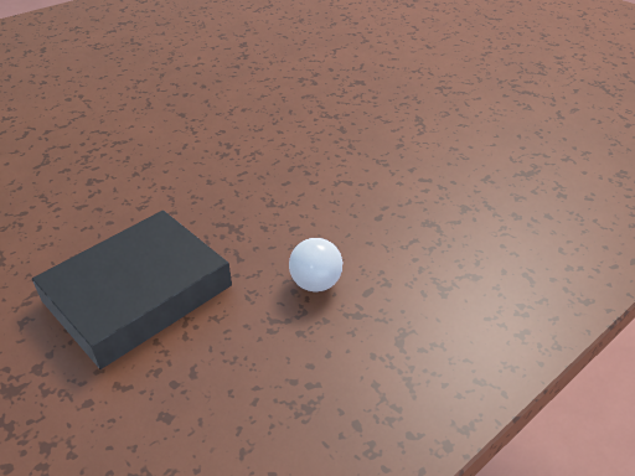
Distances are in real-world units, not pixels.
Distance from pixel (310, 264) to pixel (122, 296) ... 132 mm
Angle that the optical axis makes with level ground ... 42°
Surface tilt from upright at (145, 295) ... 90°
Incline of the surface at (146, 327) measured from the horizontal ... 90°
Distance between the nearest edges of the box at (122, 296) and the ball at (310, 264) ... 44 mm
